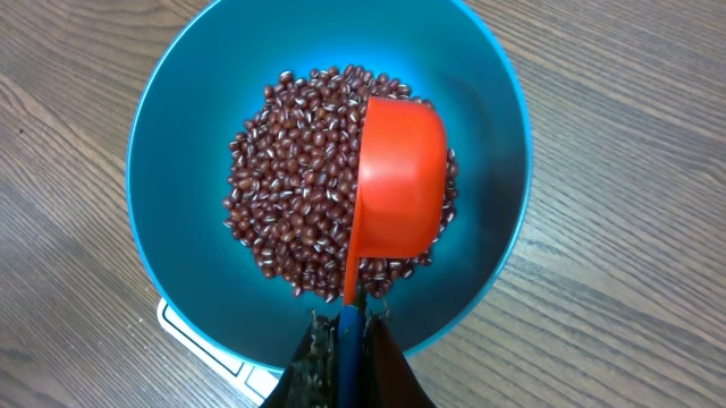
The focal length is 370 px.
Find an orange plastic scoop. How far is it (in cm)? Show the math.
Position in the image: (402, 168)
Endpoints: (357, 200), (440, 210)
Span in pixels = sqrt((440 - 357)^2 + (210 - 200)^2) = 84 px
True span: about 2.9 cm
Depth = focal length * true span / span in pixels = 370 * 2.9 / 84 = 12.8 cm
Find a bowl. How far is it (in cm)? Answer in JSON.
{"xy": [422, 40], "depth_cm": 17.1}
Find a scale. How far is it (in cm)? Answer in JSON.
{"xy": [253, 380], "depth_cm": 23.1}
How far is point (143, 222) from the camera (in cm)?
16.0
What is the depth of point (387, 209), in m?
0.121
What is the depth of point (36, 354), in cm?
28.2
